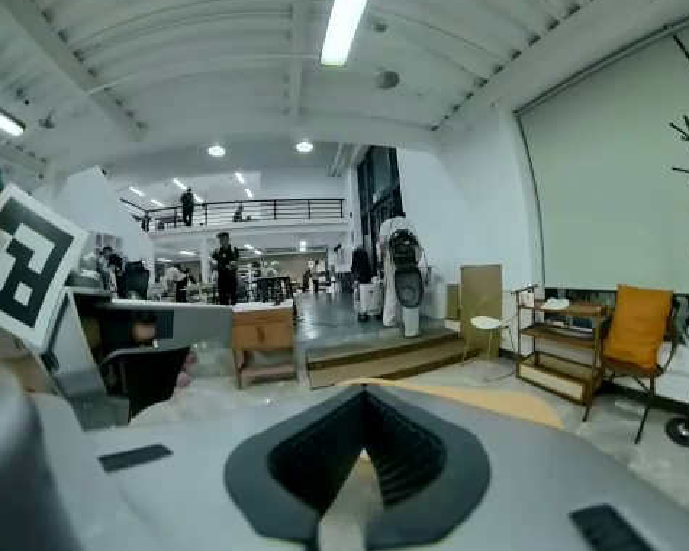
[request] From where this photo was taken, how far away is point (480,263)? Answer in a sentence.
[reply] It's about 2.21 metres away.
[request] Is point (514,96) set back farther from the camera than point (456,151)?
[reply] Nope.
[request] How much farther than point (560,248) is point (498,245) from the camera? Tell me briefly.
[reply] Approximately 0.52 metres.
